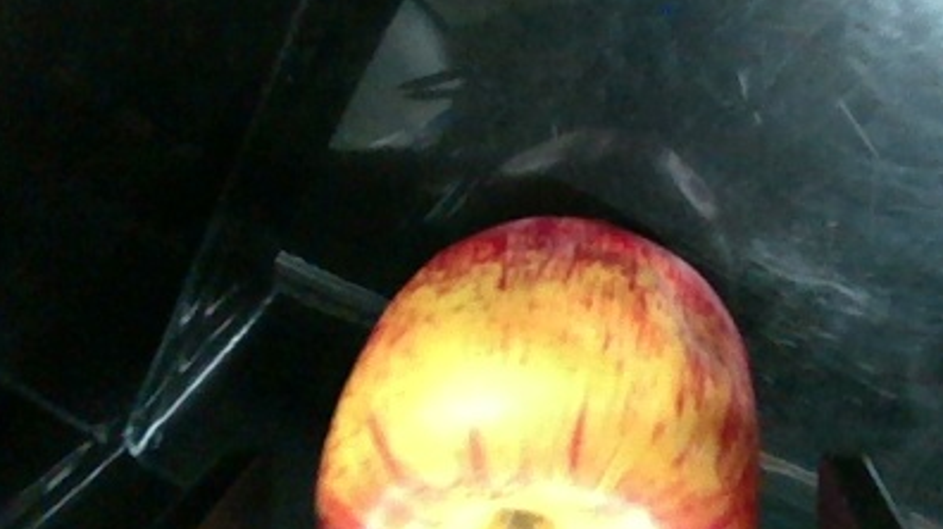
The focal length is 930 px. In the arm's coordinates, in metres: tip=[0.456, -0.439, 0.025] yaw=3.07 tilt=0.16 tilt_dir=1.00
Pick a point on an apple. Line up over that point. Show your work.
Apple: pixel (539, 482)
Where the gripper would land: (544, 502)
Error right in the picture ≈ 0.006 m
Error up in the picture ≈ 0.029 m
Picture right, in the arm's axes = (cos(yaw), sin(yaw)) = (cos(3.07), sin(3.07)) = (-0.997, 0.072)
Picture up, in the arm's axes = (-sin(yaw), cos(yaw)) = (-0.072, -0.997)
Move = error right · picture right + error up · picture up = 0.006 · (-0.997, 0.072) + 0.029 · (-0.072, -0.997) = (-0.008, -0.028) m
Goal = tip + move = (0.456, -0.439) + (-0.008, -0.028) = (0.448, -0.467) m
Distance to move = √((-0.008)² + (-0.028)²) = 0.029 m
Lined up to begin with (within 0.02 m)? 0.029 ≥ 0.02, so no
